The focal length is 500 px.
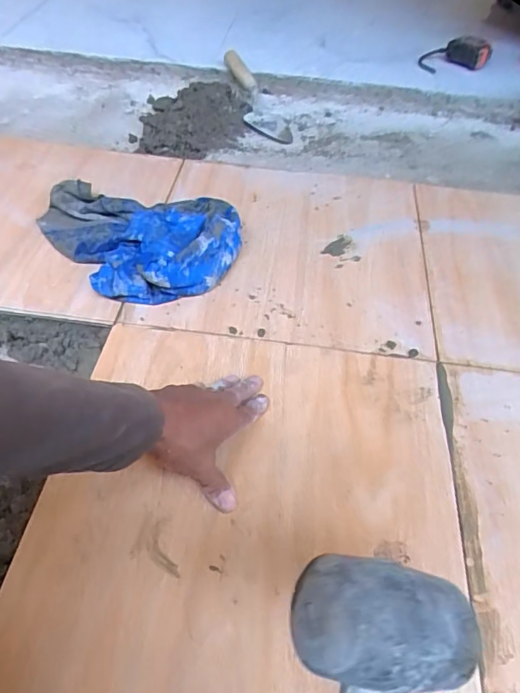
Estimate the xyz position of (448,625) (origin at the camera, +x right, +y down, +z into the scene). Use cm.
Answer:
(9.1, 13.5, 24.2)

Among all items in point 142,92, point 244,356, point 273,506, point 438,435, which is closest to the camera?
point 273,506

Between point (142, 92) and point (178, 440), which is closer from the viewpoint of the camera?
point (178, 440)

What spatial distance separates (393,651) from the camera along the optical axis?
225mm

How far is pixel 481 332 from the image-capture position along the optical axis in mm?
633

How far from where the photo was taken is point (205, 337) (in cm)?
61.3

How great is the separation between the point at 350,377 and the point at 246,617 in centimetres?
27.5

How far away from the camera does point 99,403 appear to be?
1.111 ft

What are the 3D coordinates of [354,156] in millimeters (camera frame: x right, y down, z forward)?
(183, -369, 968)

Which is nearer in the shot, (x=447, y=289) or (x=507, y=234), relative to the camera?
(x=447, y=289)

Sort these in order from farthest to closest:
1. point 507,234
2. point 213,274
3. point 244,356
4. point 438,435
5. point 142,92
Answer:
1. point 142,92
2. point 507,234
3. point 213,274
4. point 244,356
5. point 438,435

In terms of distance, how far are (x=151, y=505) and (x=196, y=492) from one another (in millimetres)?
43

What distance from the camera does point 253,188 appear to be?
2.690 ft

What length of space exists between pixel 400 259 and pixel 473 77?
687 mm

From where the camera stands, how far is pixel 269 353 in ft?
1.968

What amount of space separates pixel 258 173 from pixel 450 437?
0.560 m

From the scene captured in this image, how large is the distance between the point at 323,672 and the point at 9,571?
323mm

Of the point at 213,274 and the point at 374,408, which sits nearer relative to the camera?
the point at 374,408

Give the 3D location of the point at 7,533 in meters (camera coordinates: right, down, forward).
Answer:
(-0.233, 0.173, 0.461)

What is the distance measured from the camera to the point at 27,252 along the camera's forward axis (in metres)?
0.708

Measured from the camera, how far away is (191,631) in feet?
1.324

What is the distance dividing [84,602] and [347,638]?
28.0cm

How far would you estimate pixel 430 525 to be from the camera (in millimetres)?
473
